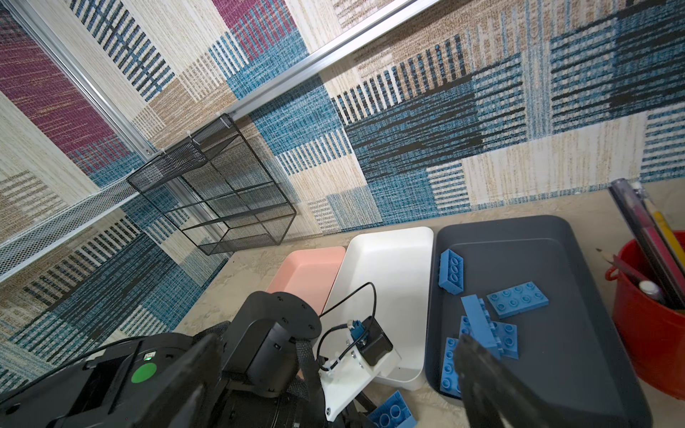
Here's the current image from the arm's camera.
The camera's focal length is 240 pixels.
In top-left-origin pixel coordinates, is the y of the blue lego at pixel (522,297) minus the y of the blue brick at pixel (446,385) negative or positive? Negative
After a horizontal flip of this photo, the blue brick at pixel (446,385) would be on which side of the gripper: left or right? Left
